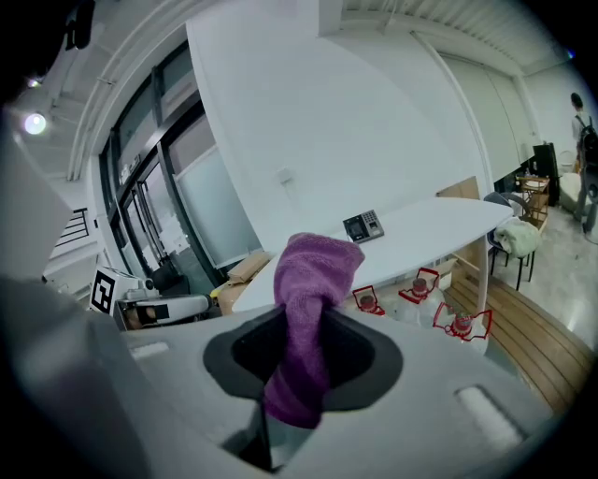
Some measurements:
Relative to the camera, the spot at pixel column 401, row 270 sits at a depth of 32.0 cm.
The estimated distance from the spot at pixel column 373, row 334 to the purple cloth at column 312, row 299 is 4.6 cm.
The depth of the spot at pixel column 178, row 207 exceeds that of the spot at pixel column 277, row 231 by 25.8 cm.
